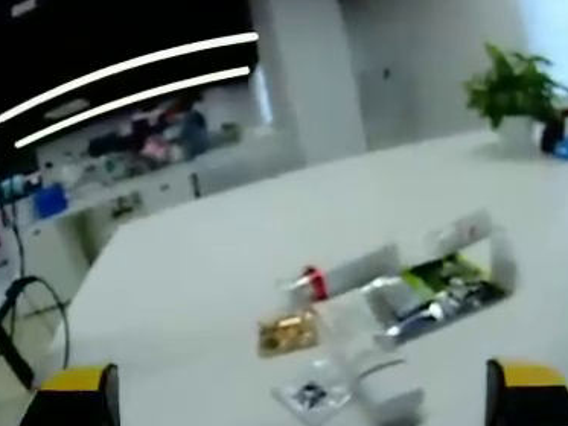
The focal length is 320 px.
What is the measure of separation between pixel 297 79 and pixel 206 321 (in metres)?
2.63

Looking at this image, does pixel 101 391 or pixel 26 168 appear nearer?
pixel 101 391

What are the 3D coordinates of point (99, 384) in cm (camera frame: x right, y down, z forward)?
(-5.8, 5.3, 7.9)

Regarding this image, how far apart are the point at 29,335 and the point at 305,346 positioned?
8.790 ft

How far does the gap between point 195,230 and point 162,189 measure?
1.66 metres

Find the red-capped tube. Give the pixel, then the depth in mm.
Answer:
[315, 283], 366 mm

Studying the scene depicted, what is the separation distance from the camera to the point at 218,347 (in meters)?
0.33

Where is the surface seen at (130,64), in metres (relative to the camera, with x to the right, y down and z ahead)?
(-2.213, -2.151, 3.919)

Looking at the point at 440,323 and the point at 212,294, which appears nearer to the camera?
the point at 440,323

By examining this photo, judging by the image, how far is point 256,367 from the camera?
289 millimetres

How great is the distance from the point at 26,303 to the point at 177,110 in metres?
3.65

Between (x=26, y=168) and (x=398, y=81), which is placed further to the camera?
(x=26, y=168)

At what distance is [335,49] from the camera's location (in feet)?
8.79

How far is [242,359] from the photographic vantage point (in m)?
0.30

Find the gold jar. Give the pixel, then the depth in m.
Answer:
(287,329), 0.338 m

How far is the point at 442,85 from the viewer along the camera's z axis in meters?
2.46

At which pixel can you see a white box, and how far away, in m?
[382, 387], 0.197 m

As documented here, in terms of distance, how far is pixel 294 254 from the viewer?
52.1 centimetres

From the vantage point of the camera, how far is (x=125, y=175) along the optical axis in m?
4.31

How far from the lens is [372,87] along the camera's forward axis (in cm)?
333.4
